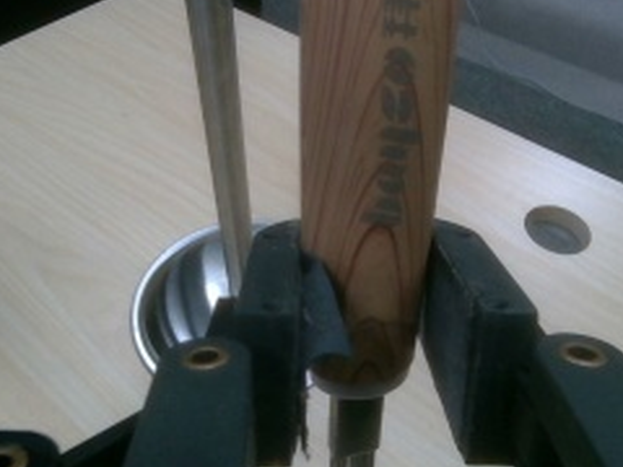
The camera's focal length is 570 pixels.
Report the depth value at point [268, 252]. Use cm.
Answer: 9.4 centimetres
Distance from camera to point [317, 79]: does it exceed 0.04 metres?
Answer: yes
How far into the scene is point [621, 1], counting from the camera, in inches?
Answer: 66.5 inches
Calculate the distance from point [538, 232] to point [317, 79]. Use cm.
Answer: 37.7 centimetres
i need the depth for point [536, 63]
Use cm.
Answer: 149.1 centimetres
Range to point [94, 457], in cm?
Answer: 6.6 centimetres
